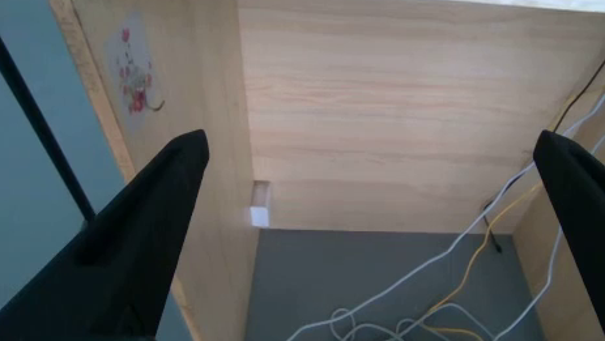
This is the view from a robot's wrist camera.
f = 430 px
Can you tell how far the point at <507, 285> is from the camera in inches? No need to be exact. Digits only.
43
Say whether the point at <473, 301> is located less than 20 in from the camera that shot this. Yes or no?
No.
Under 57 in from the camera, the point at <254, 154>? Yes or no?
Yes.
